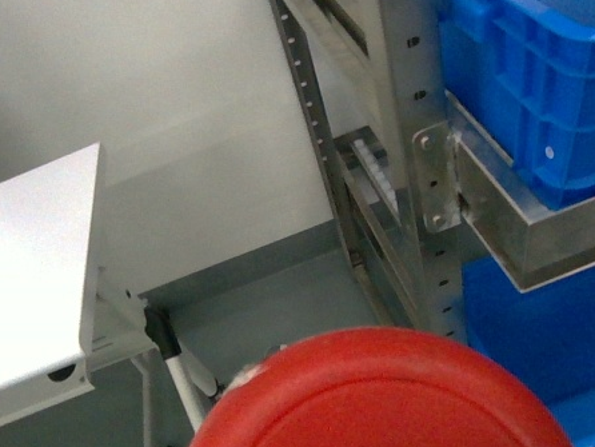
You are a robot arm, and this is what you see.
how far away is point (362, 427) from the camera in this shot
0.069 m.
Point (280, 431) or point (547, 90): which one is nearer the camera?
Point (280, 431).
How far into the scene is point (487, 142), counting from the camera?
0.510 m.
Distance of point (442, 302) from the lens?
0.659 m.
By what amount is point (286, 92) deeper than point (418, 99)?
0.773 m.
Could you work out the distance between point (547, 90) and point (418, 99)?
0.124 m.
